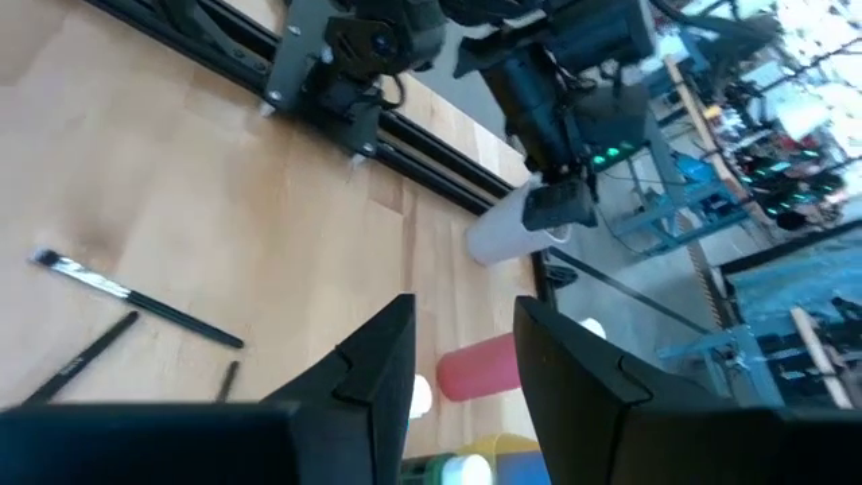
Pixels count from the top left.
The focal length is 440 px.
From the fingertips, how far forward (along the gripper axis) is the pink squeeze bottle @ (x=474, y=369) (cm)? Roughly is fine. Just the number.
24
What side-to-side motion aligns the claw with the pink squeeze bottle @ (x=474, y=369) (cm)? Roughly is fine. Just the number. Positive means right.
+3
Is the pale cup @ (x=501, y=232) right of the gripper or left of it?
right
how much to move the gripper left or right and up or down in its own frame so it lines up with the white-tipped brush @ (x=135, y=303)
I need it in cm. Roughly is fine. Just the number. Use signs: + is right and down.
-20, +8
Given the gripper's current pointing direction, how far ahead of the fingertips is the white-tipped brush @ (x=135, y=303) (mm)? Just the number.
155
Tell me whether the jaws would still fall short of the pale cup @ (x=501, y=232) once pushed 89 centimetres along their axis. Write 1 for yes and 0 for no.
0
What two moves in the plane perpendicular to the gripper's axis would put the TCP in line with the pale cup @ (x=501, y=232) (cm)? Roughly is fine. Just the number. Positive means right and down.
+7, +12
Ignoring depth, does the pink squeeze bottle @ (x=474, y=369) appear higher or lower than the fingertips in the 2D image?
lower
